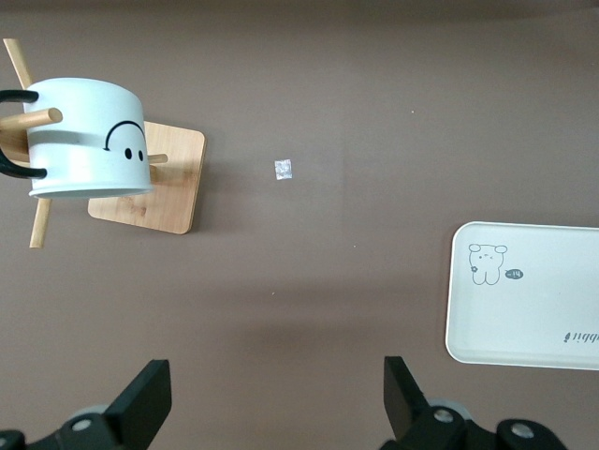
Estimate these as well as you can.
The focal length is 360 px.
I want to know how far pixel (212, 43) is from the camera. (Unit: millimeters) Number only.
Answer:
551
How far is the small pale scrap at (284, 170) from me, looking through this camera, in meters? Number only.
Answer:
0.558
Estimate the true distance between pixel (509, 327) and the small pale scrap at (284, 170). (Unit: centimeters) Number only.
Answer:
42.7
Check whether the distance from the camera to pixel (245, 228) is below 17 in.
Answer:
no
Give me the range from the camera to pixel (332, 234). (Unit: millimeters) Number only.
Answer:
561
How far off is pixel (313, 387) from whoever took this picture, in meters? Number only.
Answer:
0.573
